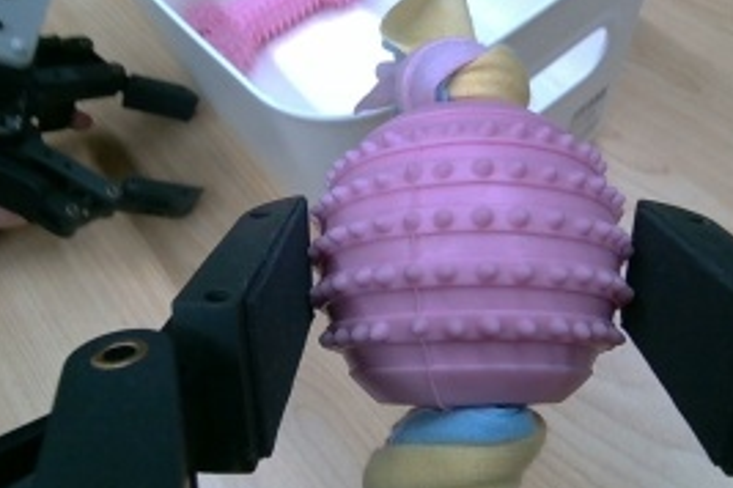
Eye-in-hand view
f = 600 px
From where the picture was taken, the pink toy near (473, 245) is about 8.3 cm away.
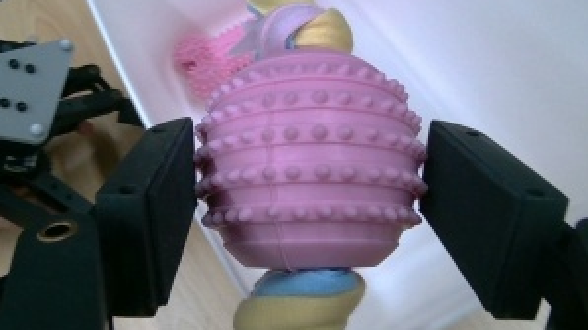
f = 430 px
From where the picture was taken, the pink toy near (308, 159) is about 8.3 cm away.
